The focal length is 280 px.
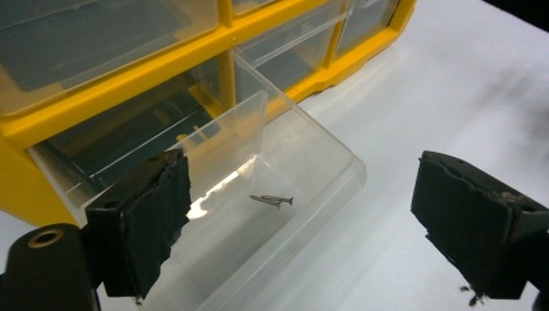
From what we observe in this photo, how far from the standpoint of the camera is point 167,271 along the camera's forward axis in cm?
20.1

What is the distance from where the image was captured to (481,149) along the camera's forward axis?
288mm

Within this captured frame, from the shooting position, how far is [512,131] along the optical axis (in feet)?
0.996

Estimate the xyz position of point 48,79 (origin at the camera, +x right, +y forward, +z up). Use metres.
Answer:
(-0.096, 0.119, 0.032)

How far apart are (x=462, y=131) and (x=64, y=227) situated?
1.129 ft

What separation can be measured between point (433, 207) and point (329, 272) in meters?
0.145

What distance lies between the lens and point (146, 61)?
0.144 metres

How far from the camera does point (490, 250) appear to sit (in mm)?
67

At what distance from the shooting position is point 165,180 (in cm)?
8.1

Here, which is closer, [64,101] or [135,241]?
[135,241]

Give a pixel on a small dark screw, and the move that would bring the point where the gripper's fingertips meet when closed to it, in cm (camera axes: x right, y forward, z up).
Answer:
(272, 198), offset (-1.1, 12.4, -2.9)

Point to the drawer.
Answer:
(311, 195)

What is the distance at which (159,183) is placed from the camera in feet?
0.257

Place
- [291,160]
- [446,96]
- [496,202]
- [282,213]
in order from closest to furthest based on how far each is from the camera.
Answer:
[496,202]
[291,160]
[282,213]
[446,96]

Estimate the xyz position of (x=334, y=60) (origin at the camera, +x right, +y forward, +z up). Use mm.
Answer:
(63, 295, 101)

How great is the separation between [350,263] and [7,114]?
22.1cm

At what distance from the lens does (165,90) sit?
0.836ft

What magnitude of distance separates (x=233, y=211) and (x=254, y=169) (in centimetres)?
4.3

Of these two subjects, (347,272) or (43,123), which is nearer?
(43,123)
